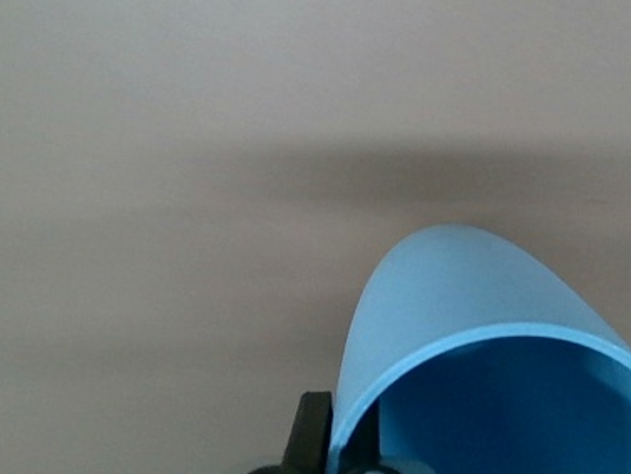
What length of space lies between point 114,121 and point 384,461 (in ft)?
0.74

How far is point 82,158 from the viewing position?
0.32m

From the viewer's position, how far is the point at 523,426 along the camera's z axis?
0.670ft

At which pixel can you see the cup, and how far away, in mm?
(481, 312), 129 mm

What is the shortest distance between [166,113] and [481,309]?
220 mm

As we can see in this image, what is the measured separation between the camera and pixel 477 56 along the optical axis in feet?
0.97

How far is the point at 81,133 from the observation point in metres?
0.32

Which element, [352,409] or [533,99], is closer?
[352,409]

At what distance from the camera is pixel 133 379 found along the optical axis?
356mm

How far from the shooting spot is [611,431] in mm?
169

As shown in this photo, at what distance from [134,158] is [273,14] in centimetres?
9.6

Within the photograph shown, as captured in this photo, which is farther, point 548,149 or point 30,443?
point 30,443

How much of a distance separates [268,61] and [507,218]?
141 millimetres

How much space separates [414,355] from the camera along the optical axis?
122 millimetres

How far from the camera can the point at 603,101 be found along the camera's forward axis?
0.30 metres

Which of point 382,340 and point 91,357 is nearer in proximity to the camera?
point 382,340

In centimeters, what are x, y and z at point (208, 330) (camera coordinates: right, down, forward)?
(-5.4, 4.8, 34.6)

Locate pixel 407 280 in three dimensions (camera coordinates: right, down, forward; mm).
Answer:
(25, 11, 173)
